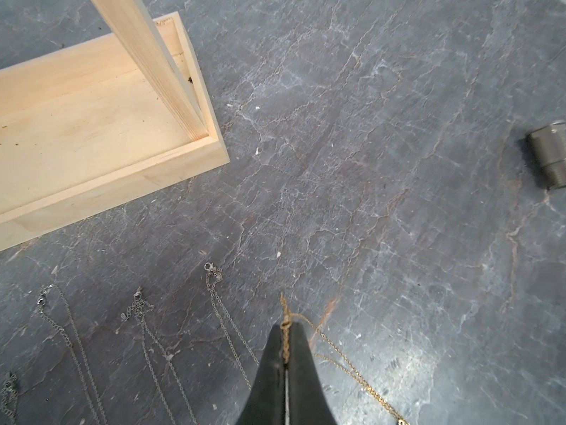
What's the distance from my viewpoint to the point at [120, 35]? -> Around 4.3 in.
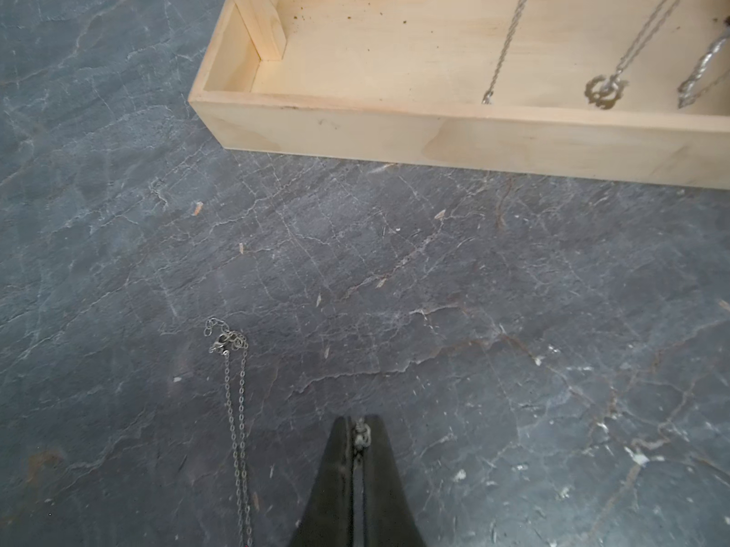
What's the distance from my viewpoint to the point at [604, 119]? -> Around 5.3 in.
